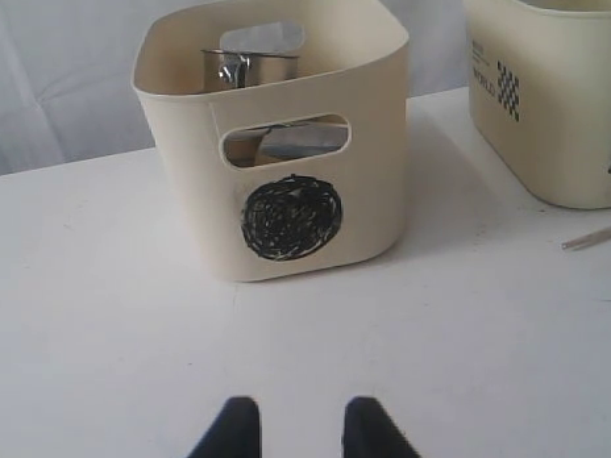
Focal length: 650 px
How wide does the hand have to open to take the scribbled circle at pixel [292, 213]?

0.068 m

